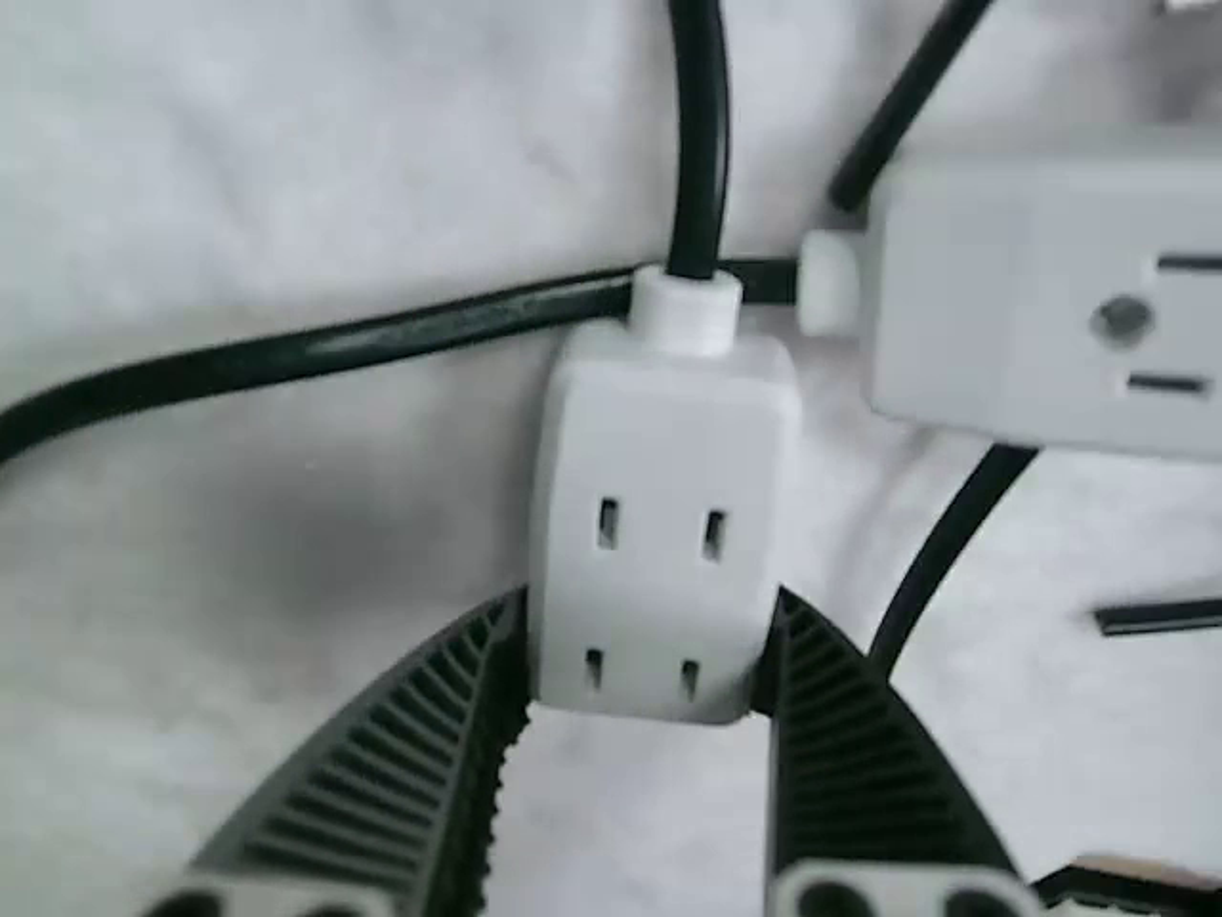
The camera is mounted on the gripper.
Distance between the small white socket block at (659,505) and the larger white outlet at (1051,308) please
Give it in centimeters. It's about 4.8 centimeters.
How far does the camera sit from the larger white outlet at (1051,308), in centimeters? 9.0 centimeters or so.
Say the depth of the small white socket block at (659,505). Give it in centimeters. About 10.7 centimeters from the camera.
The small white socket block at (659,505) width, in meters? Probably around 0.031 meters.
